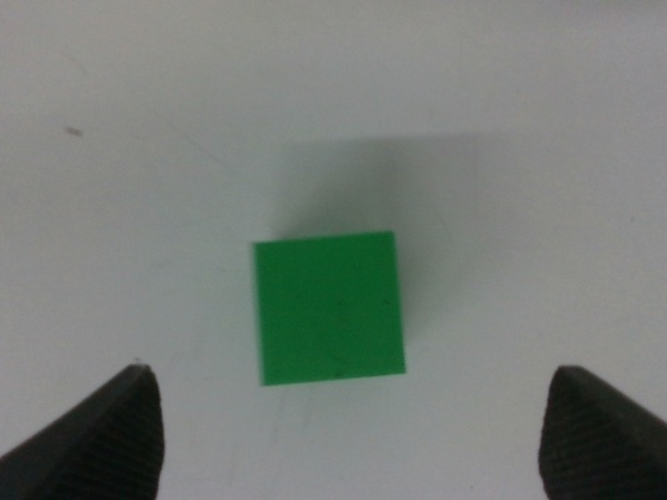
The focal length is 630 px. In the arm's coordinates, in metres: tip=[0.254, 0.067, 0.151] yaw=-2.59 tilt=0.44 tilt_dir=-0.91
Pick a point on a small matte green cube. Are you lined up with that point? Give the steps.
Small matte green cube: pixel (324, 277)
Going straight down, the gripper lands at: (350, 362)
Gap right in the picture ≈ -0.009 m
Gap up in the picture ≈ 0.030 m
Picture right, in the arm's axes = (cos(yaw), sin(yaw)) = (cos(-2.59), sin(-2.59)) = (-0.852, -0.524)
Picture up, in the arm's axes = (-sin(yaw), cos(yaw)) = (0.524, -0.852)
Move = gap right × picture right + gap up × picture up = -0.009 × (-0.852, -0.524) + 0.030 × (0.524, -0.852) = (0.023, -0.021) m
Goal = tip + move = (0.254, 0.067) + (0.023, -0.021) = (0.277, 0.046) m
Distance to move = √(0.023² + (-0.021)²) = 0.031 m
Lined up (within 0.02 m)? 0.031 ≥ 0.02, so no
